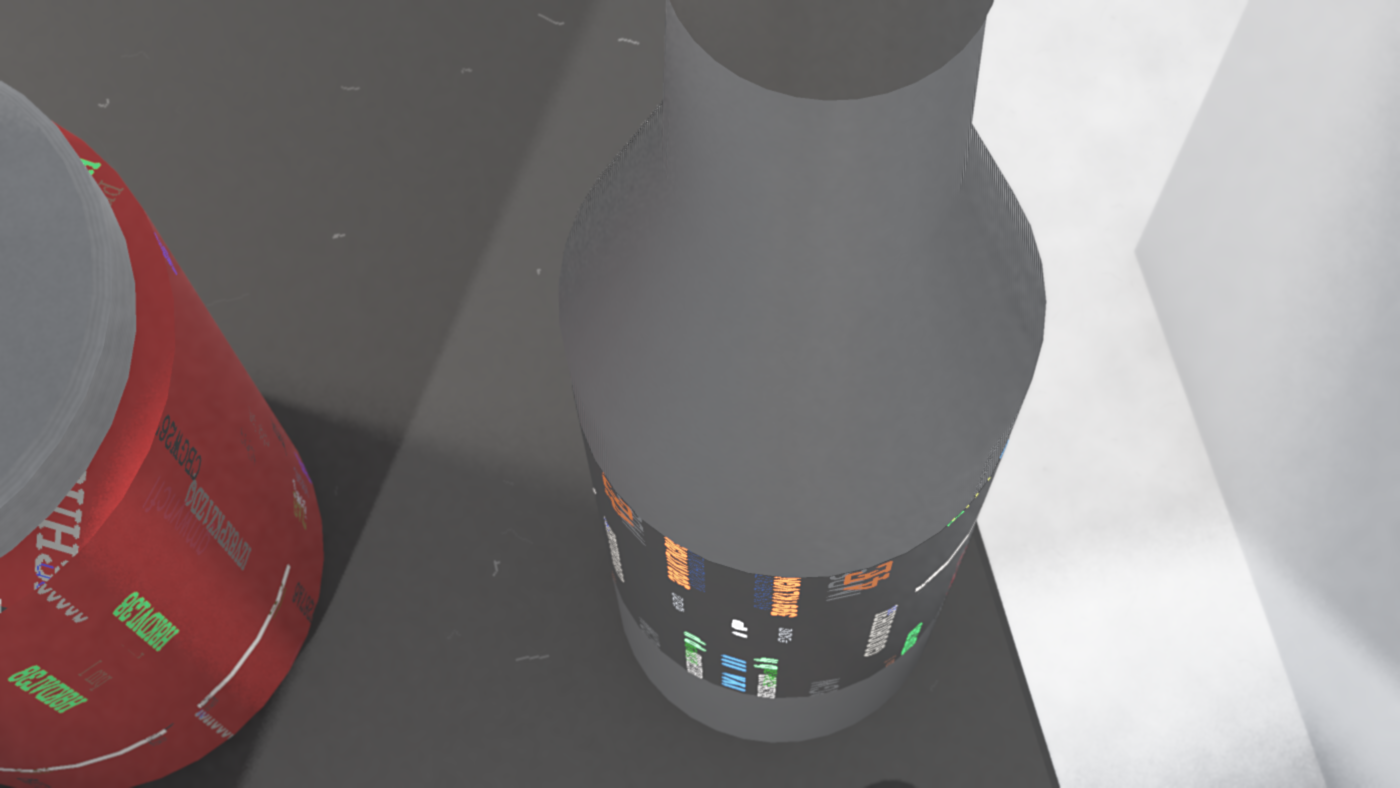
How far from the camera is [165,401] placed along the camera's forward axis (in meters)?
0.269

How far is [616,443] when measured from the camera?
0.783ft

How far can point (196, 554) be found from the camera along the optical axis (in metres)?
0.298

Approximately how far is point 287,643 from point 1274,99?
762mm

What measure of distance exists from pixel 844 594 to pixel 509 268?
152 mm

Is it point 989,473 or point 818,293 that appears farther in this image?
point 989,473

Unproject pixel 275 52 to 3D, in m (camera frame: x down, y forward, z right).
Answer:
(-0.071, 0.416, -0.088)

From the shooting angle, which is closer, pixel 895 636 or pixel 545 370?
pixel 895 636

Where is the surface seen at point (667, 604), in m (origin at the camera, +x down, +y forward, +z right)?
(0.031, 0.294, -0.005)

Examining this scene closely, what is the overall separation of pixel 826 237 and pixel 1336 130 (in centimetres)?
80.3

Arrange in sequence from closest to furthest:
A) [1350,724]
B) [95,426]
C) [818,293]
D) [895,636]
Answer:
[818,293], [95,426], [895,636], [1350,724]

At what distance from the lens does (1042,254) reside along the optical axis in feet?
4.226

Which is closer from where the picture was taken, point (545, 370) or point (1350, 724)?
point (545, 370)

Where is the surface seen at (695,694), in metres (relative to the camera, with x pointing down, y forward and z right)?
(0.052, 0.344, -0.001)

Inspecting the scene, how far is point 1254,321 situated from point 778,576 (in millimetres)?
898

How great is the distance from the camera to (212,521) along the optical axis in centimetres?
29.9

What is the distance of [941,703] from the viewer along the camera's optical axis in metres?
0.366

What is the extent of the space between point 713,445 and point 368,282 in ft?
0.609

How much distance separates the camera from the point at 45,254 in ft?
0.838

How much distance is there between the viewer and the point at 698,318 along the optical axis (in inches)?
8.39

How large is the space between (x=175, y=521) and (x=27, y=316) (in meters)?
0.044

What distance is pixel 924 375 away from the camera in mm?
219

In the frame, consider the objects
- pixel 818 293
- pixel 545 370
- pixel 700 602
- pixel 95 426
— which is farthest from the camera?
pixel 545 370
